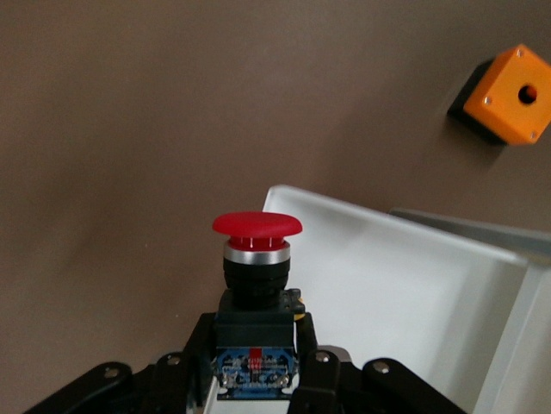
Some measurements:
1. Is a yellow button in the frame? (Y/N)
N
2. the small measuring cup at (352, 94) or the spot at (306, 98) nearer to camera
I can't tell, because I don't see any small measuring cup.
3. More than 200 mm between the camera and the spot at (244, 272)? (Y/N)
N
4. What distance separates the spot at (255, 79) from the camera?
387 mm
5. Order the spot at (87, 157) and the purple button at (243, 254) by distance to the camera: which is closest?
This photo doesn't show any purple button.
